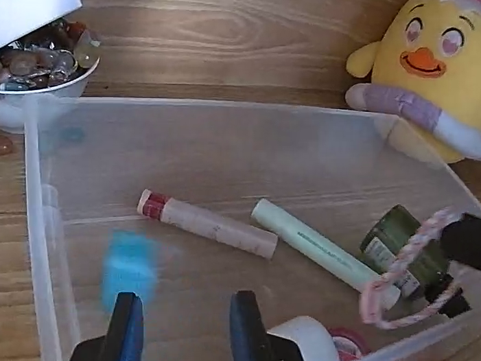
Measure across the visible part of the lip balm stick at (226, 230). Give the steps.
Physical size ≈ 8.3 cm
Opposite edges: (139, 200), (275, 247)
Apparent size = √((275 - 139)² + (247 - 200)²) = 144 px
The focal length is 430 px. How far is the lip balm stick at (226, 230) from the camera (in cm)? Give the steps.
Distance from the camera = focal length × physical size / apparent size = 430 × 8.3 / 144 = 24.8 cm
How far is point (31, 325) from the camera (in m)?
0.187
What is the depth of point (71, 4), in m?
0.240
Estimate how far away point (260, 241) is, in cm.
24.3
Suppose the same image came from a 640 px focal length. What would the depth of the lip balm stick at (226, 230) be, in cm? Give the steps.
Distance from the camera = focal length × physical size / apparent size = 640 × 8.3 / 144 = 36.9 cm
